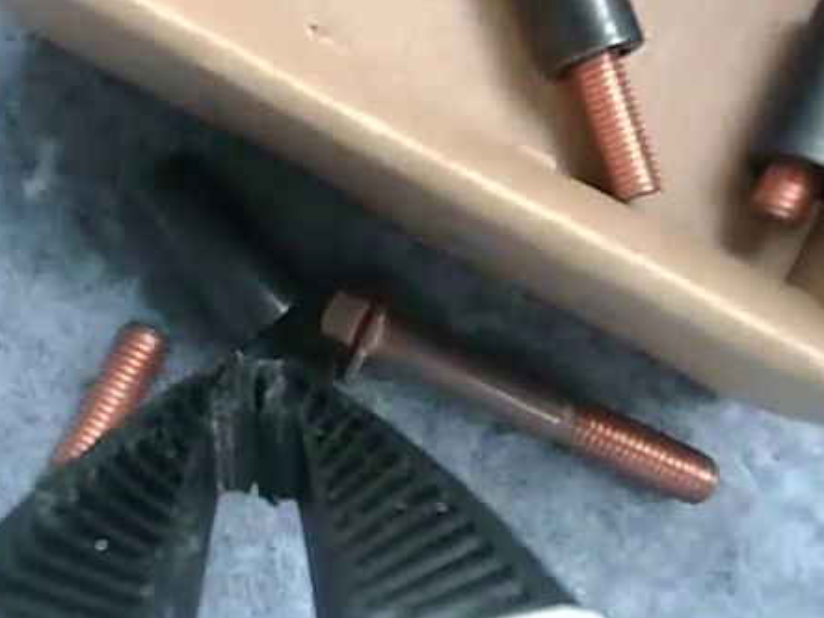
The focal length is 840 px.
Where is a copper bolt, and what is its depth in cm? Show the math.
Location: (540, 410)
Endpoints: (322, 324), (716, 470)
Size in pixels = sqrt((716 - 322)^2 + (470 - 324)^2) = 420 px
True size ≈ 7.3 cm
Depth = focal length * true size / size in pixels = 840 * 7.3 / 420 = 14.6 cm
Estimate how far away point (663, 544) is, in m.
0.15
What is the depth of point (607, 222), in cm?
11.6
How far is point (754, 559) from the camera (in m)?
0.15
